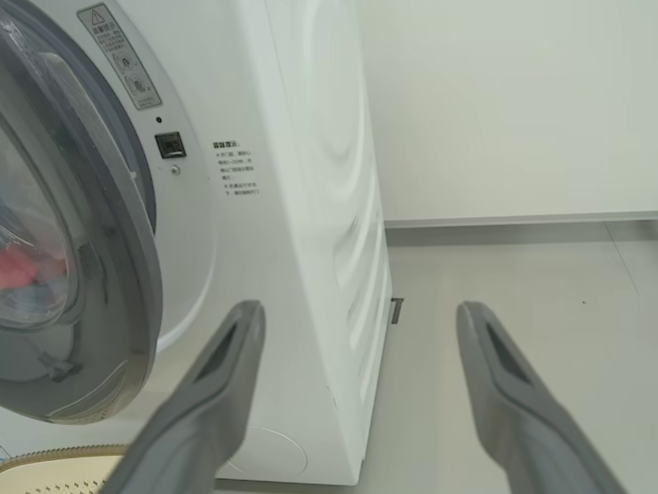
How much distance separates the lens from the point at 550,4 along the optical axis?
824 millimetres

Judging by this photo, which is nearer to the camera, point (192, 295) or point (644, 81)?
point (192, 295)

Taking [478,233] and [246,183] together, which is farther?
[478,233]

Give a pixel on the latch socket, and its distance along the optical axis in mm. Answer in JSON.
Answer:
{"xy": [170, 146], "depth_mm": 421}

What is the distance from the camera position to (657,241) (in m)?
0.977

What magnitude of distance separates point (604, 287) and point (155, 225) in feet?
2.579

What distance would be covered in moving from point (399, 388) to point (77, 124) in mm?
593

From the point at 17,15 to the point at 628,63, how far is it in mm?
870

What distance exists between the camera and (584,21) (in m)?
0.824

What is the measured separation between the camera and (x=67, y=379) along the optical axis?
45.8 centimetres

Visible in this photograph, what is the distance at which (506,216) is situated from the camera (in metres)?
1.009

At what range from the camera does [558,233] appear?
3.527ft

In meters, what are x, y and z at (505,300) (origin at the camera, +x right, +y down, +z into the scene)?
(0.323, 0.097, 0.892)

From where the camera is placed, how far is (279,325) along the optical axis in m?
0.470

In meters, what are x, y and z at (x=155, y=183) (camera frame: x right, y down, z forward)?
(-0.152, -0.054, 0.441)

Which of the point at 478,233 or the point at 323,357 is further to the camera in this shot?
the point at 478,233

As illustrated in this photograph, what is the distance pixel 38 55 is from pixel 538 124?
2.747 feet

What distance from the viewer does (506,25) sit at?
85.1 cm
